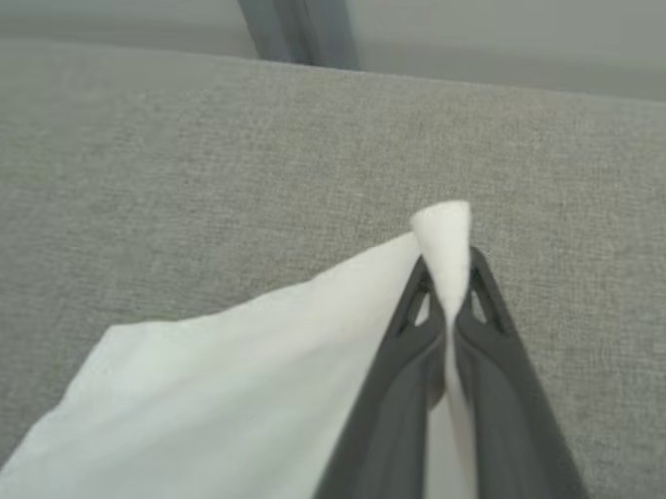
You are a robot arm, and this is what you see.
**Question:** Next: the spot at (134, 329) or the spot at (176, 118), which is closer to the camera?
**Answer:** the spot at (134, 329)

**Question:** between the spot at (80, 351) and the spot at (610, 402) which is further from camera
**Answer:** the spot at (80, 351)

**Question:** Of the spot at (402, 3) and the spot at (619, 234), which is a longer way from the camera?
**Answer:** the spot at (402, 3)

